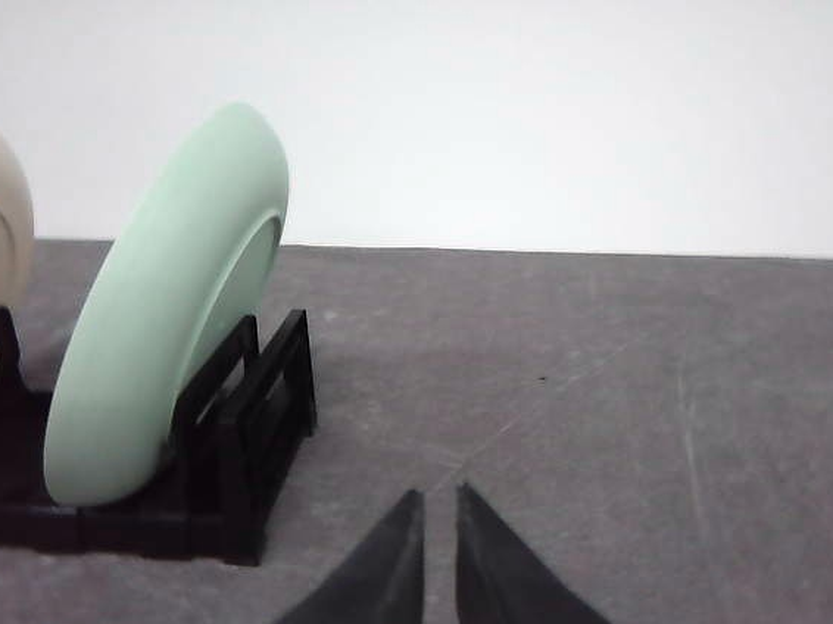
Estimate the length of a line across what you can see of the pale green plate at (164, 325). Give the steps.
True size ~ 17.7 cm
Edges: (49, 492), (275, 134)
Apparent size = sqrt((275 - 49)**2 + (492 - 134)**2) = 423 px
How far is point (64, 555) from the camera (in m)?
0.309
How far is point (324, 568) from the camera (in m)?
0.303
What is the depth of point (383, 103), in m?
0.670
